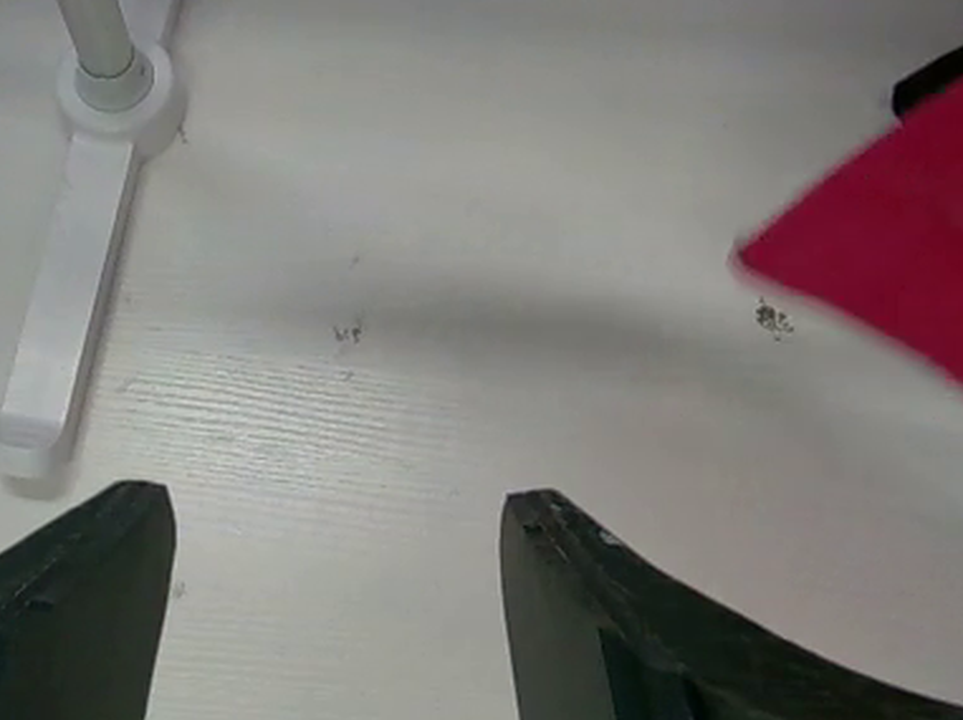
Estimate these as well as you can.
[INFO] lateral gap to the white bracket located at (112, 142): 0.11 meters left
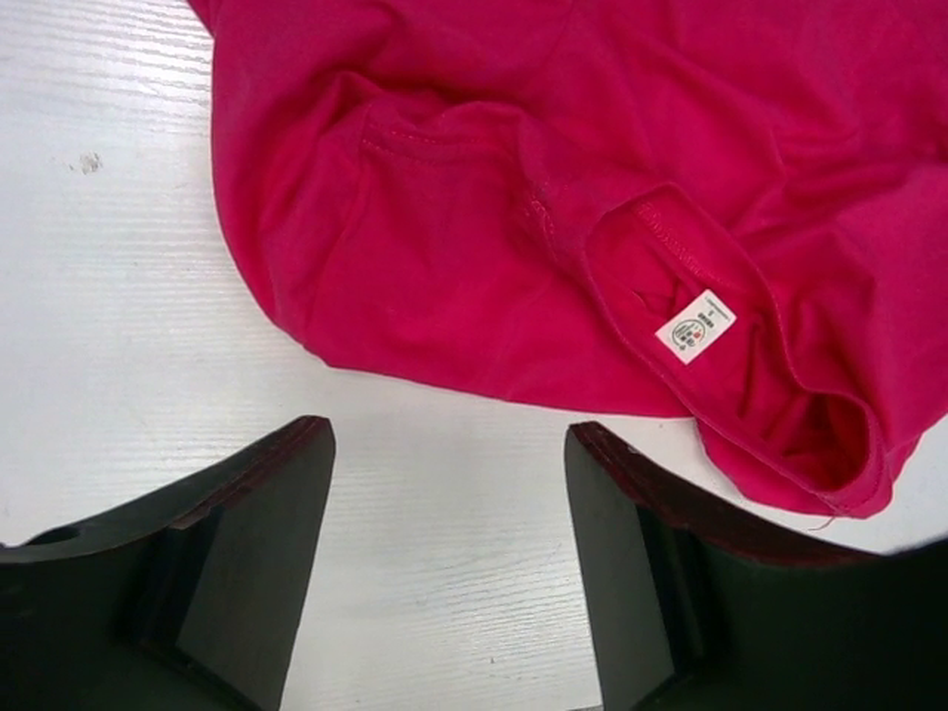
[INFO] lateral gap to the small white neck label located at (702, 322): 0.12 meters right
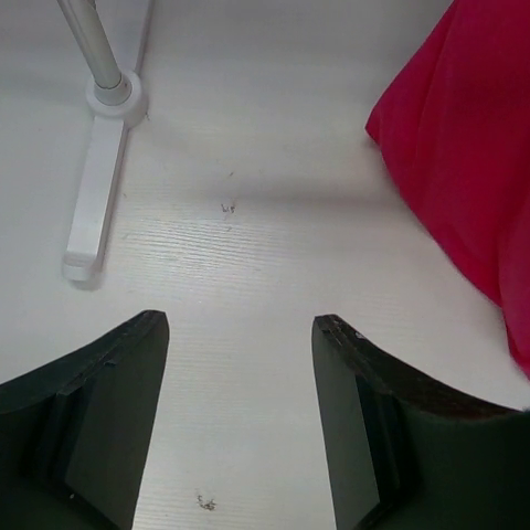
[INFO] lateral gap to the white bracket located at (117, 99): 0.13 meters left
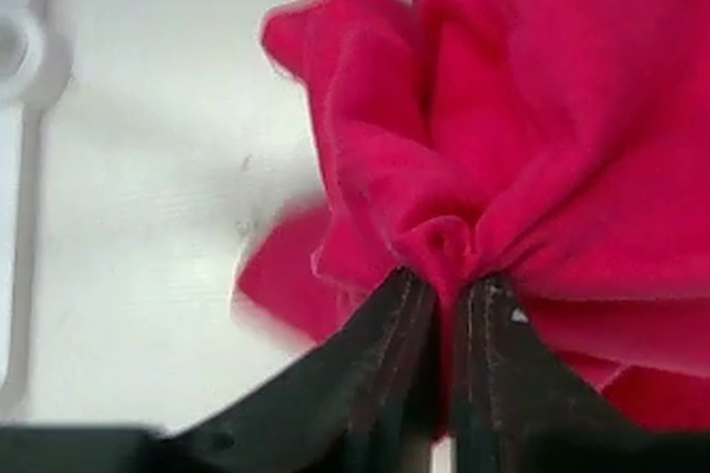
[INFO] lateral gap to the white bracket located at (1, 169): 0.24 meters left
